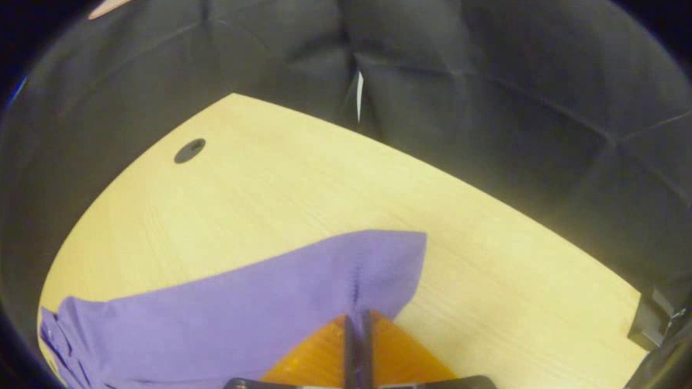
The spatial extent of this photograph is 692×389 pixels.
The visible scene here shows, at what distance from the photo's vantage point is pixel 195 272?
0.505 feet

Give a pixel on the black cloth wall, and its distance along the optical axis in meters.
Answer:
[520,87], 0.253 meters

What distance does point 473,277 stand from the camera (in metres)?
0.131

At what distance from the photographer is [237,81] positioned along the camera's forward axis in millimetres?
425

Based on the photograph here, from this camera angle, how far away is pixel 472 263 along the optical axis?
0.449 feet

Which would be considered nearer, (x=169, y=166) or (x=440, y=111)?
(x=169, y=166)

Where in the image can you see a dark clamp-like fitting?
[652, 316]

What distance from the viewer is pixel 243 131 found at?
0.905ft

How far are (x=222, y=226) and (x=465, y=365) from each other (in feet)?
0.659

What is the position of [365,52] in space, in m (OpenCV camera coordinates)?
(0.032, -0.299, 0.389)

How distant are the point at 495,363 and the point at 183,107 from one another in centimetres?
58.8

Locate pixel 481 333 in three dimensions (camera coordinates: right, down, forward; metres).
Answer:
(0.077, 0.088, 0.105)

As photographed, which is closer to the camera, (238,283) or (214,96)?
(238,283)

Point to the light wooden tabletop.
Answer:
[481, 243]

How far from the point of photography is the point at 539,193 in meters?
0.331

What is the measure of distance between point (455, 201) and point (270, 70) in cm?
45.3

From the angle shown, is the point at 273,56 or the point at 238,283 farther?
the point at 273,56

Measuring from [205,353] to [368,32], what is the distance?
20.06 inches

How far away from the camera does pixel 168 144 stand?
12.00 inches

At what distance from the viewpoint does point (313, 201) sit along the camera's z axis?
0.184 metres
